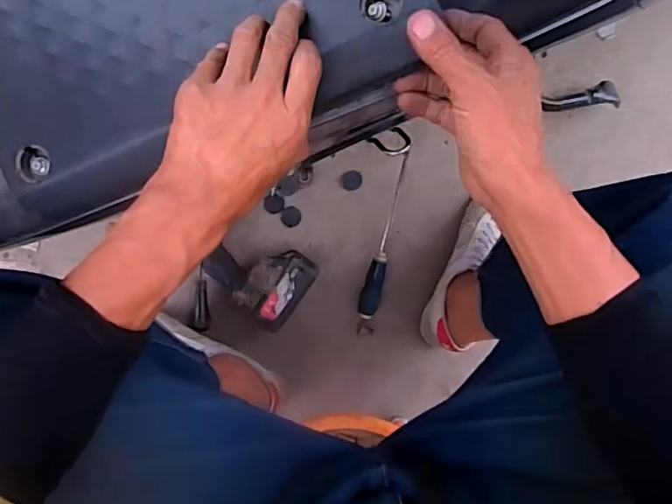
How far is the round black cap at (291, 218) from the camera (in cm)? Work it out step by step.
Opposite edges: (291, 205), (291, 227)
Real size ≈ 3.4 cm
Size in pixels = 227 - 205 = 22 px
Focal length ≈ 550 px
Depth = focal length * real size / size in pixels = 550 * 3.4 / 22 = 85.0 cm
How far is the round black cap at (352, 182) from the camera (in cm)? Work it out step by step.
Opposite edges: (340, 180), (362, 180)
Real size ≈ 3.4 cm
Size in pixels = 362 - 340 = 22 px
Depth = focal length * real size / size in pixels = 550 * 3.4 / 22 = 85.0 cm
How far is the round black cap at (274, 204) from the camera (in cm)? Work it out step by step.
Opposite edges: (263, 204), (284, 204)
Real size ≈ 3.3 cm
Size in pixels = 284 - 263 = 21 px
Depth = focal length * real size / size in pixels = 550 * 3.3 / 21 = 86.4 cm
